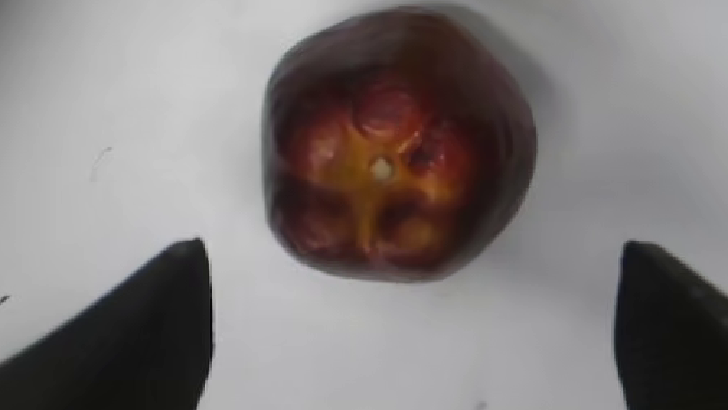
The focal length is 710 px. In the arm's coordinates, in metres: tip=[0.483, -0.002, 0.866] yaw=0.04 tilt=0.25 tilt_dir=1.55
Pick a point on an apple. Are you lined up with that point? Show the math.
Apple: at (395, 140)
Where the gripper would land: (407, 250)
Error right in the image ≈ -0.002 m
Error up in the image ≈ 0.021 m
Image right, in the arm's axes = (cos(yaw), sin(yaw)) = (cos(0.04), sin(0.04)) = (0.999, 0.040)
Image up, in the arm's axes = (-sin(yaw), cos(yaw)) = (-0.040, 0.999)
Move = error right · image right + error up · image up = -0.002 · (0.999, 0.040) + 0.021 · (-0.040, 0.999) = (-0.003, 0.021) m
New position = tip + move = (0.483, -0.002) + (-0.003, 0.021) = (0.480, 0.019) m
Distance to move = √((-0.003)² + 0.021²) = 0.021 m
Lined up (within 0.02 m)? 0.021 ≥ 0.02, so no
